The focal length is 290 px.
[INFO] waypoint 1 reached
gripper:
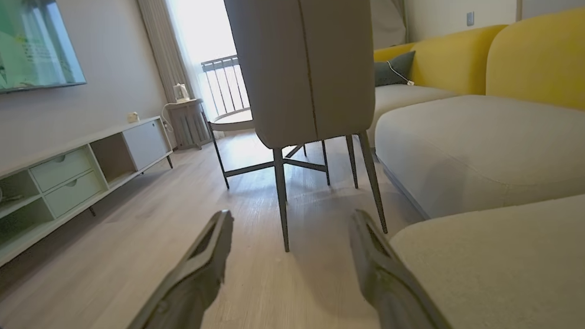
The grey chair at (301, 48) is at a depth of 0.85 meters.
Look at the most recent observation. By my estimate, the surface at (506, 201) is 0.62 meters from the camera.
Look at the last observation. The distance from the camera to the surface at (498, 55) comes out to 1.50 meters.
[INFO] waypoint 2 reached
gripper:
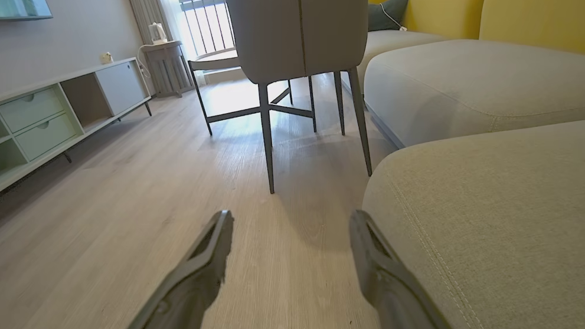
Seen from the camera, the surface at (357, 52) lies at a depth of 0.95 meters.
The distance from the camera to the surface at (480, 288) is 0.26 meters.
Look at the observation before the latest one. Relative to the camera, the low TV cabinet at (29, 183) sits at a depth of 1.42 meters.
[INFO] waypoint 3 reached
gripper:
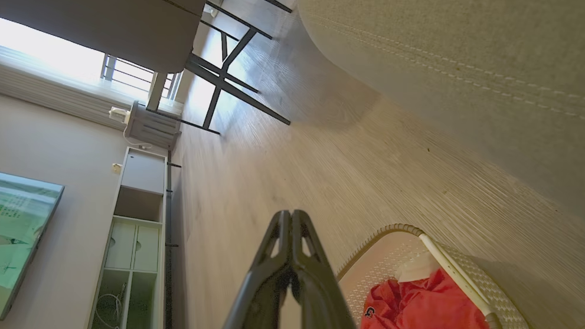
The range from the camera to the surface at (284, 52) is 1.33 meters.
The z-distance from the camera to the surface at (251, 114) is 1.52 meters.
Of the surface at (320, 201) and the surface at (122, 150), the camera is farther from the surface at (122, 150).
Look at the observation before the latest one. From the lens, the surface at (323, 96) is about 2.23 meters away.
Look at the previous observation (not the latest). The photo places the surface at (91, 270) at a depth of 0.90 meters.
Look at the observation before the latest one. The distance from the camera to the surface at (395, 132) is 1.15 meters.
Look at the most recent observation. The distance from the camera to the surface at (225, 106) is 2.02 meters.
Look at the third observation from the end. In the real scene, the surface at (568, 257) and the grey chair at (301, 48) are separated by 0.74 meters, point to point.
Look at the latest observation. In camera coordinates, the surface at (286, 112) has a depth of 1.16 meters.
